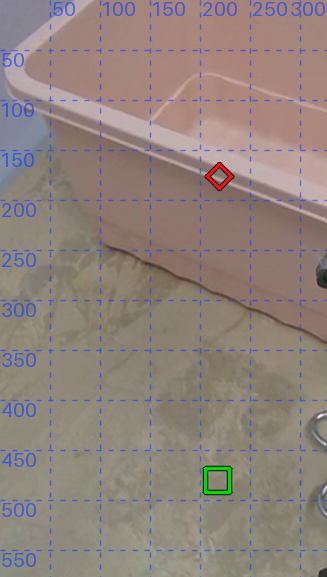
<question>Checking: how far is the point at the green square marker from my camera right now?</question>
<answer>Around 13.9 inches</answer>
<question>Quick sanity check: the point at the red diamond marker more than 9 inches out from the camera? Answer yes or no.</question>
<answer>Yes</answer>
